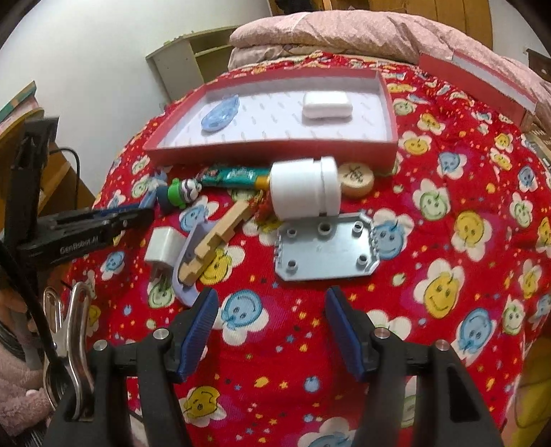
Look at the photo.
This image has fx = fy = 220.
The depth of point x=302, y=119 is 22.9 centimeters.
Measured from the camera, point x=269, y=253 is 15.4 centimeters away.
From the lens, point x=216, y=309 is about 10.8 centimeters away.
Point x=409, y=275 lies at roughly 11.9 centimeters from the camera.
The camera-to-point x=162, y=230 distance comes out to 15.9 centimeters.
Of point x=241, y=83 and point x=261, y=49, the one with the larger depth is point x=261, y=49.
